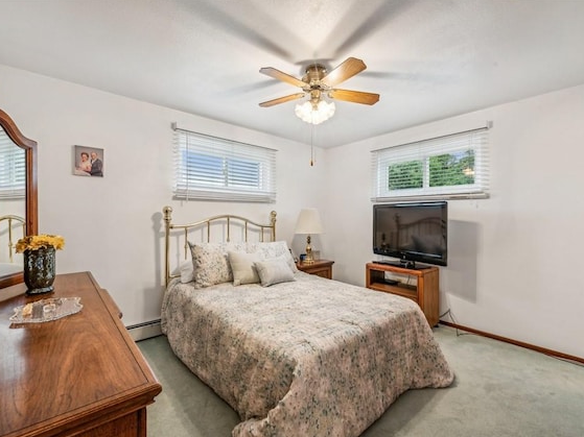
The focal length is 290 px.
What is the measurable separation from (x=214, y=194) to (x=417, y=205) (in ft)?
7.65

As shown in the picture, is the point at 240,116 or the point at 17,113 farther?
the point at 240,116

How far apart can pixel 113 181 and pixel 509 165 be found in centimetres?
386

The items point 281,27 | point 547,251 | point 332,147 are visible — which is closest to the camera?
point 281,27

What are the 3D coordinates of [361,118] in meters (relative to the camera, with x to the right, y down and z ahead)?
(0.80, -1.15, 3.28)

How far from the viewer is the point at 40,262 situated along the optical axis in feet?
5.29

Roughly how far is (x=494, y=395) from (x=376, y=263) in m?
1.70

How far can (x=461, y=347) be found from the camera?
9.03ft

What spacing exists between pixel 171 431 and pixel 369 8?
2663mm

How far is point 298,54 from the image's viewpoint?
1.99 meters

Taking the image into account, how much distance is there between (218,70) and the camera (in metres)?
2.22

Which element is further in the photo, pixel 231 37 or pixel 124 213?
pixel 124 213

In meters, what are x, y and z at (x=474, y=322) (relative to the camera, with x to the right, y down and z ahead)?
(1.97, 1.12, 3.09)

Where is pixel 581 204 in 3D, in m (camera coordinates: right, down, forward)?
(2.50, -0.12, 2.48)

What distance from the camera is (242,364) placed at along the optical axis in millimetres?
1687

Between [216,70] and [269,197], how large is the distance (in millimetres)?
1892

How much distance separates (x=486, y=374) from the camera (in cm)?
229

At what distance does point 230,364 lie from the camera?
5.86 ft

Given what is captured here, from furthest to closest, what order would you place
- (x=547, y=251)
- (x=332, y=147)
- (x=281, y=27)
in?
(x=332, y=147), (x=547, y=251), (x=281, y=27)

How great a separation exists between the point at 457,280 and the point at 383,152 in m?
1.82

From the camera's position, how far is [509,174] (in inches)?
112

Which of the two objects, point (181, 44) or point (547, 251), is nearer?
point (181, 44)

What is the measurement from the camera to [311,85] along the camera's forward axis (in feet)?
6.75
